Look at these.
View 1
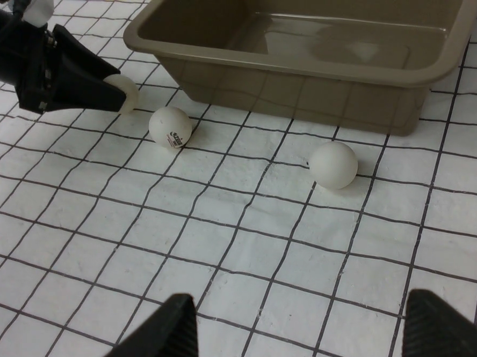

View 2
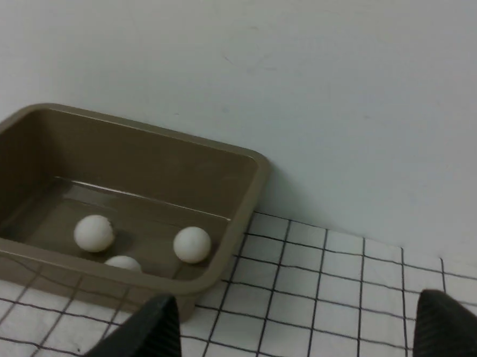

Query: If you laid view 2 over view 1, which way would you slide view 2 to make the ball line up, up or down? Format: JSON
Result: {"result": "up"}
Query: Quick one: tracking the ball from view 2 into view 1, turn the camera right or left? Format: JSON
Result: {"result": "right"}
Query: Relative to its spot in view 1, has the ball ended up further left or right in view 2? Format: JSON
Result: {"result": "left"}
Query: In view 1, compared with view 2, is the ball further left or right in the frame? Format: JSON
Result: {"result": "right"}
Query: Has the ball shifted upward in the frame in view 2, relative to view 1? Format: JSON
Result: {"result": "no"}
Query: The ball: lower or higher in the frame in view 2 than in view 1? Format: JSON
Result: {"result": "lower"}
